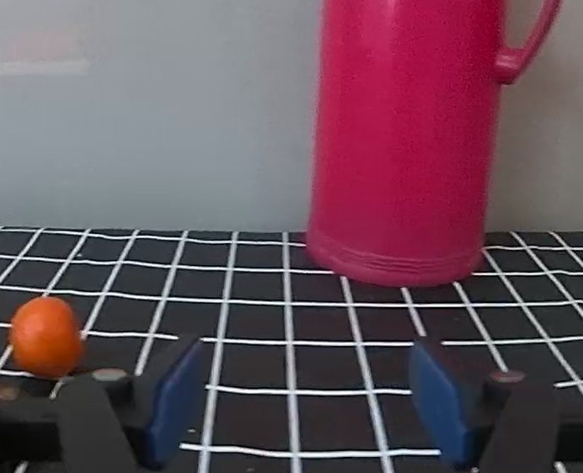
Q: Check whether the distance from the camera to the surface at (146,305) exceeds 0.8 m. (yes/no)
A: No
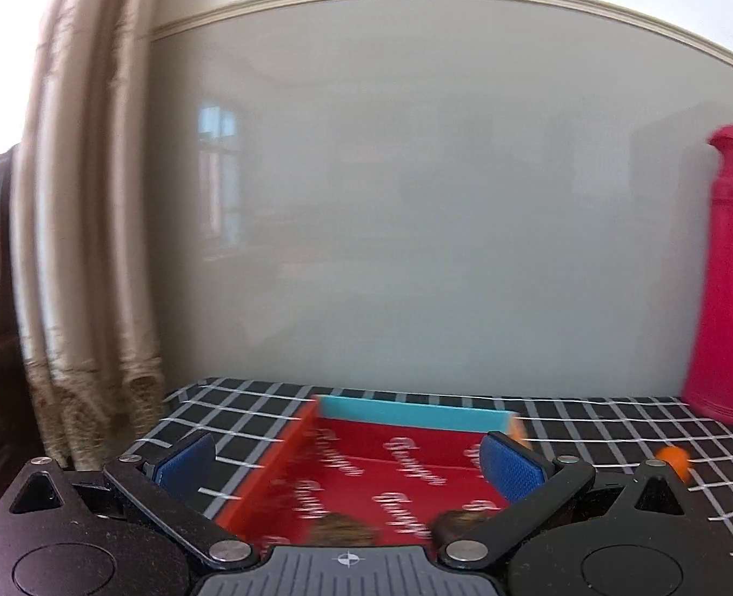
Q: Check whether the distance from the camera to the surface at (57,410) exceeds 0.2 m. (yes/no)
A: Yes
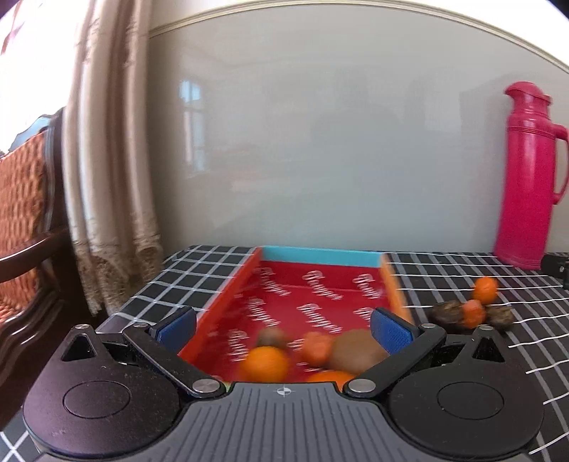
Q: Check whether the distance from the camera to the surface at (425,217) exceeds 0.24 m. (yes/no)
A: Yes
